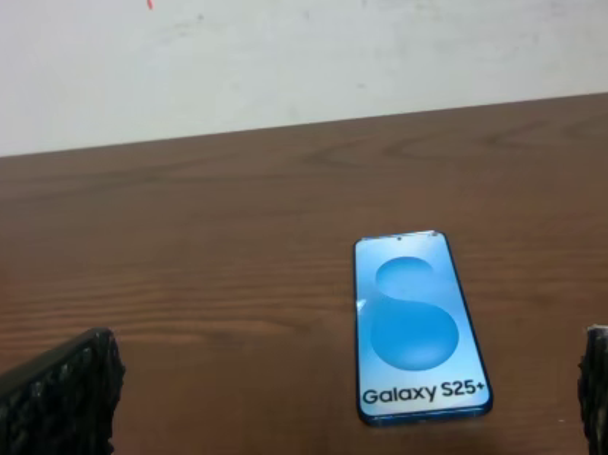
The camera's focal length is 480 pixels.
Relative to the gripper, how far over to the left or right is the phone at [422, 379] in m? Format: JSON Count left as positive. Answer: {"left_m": -0.036}
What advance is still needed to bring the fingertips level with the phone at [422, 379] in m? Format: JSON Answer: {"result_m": 0.124}
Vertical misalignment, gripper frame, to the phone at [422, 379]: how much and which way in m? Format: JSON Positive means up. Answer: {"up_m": -0.141}
